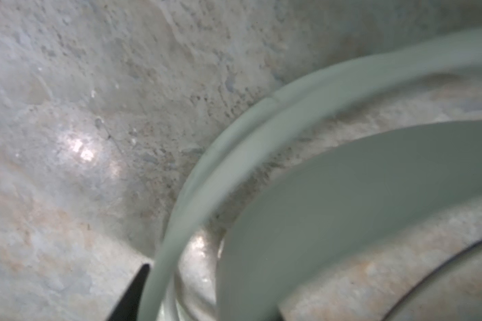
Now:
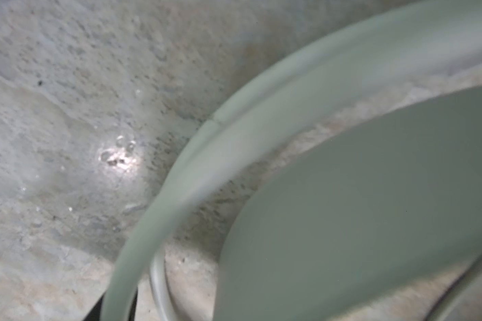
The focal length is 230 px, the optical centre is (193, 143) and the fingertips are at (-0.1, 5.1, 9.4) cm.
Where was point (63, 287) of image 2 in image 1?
[78, 219]
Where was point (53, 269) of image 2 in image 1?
[78, 195]
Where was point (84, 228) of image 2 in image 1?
[135, 158]
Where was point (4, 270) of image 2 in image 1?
[18, 182]
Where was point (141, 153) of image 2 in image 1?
[225, 97]
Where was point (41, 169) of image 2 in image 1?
[121, 81]
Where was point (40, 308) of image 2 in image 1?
[38, 239]
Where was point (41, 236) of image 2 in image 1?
[83, 153]
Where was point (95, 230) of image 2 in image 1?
[145, 163]
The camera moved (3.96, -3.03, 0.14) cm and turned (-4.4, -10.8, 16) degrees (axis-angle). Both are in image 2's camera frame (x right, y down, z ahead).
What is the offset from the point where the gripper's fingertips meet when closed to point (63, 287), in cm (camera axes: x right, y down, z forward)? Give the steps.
Same point in image 1: (78, 219)
Lens distortion: small
With the camera's turn undone = (78, 219) rotated by (4.4, 10.8, -16) degrees = (150, 216)
Shift in x = 150 - 63 = 87 px
Pixels from centre = 150 - 193 = -43 px
Depth = (focal length × move right - pixels from centre × move ahead) / shift = (230 × 3.96 - (-43) × 0.14) / 87 = (910.8 - (-6.02)) / 87 = 916.82 / 87 = 10.5 cm
Right of the camera ≈ -5.9 cm
Down from the camera ≈ 6.2 cm
Offset = (right, down, depth) - fingertips = (-5.9, 6.2, 10.5) - (-0.1, 5.1, 9.4) = (-5.8, 1.1, 1.1) cm
Between the fingers? no
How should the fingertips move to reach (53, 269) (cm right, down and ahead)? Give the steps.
Same point in image 1: (78, 195)
Lens distortion: small
With the camera's turn undone = (78, 195) rotated by (4.4, 10.8, -16) degrees = (143, 196)
Shift in x = 143 - 53 = 90 px
Pixels from centre = 143 - 193 = -50 px
Depth = (focal length × move right - pixels from centre × move ahead) / shift = (230 × 3.96 - (-50) × 0.14) / 90 = (910.8 - (-7)) / 90 = 917.8 / 90 = 10.2 cm
Right of the camera ≈ -6.2 cm
Down from the camera ≈ 5.2 cm
Offset = (right, down, depth) - fingertips = (-6.2, 5.2, 10.2) - (-0.1, 5.1, 9.4) = (-6.1, 0.1, 0.8) cm
Between the fingers? no
